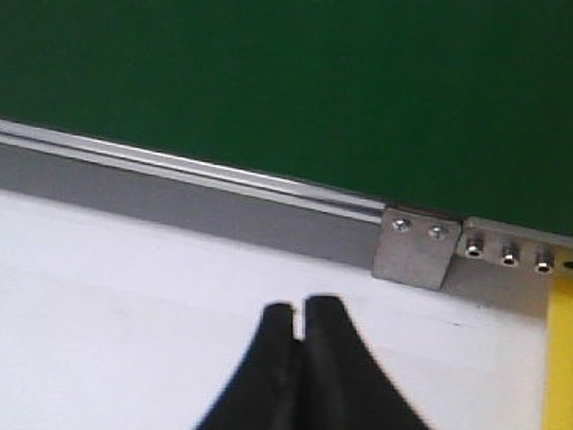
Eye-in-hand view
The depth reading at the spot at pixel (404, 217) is 0.322m.
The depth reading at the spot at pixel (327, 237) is 0.391m.
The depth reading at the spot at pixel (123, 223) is 0.395m.
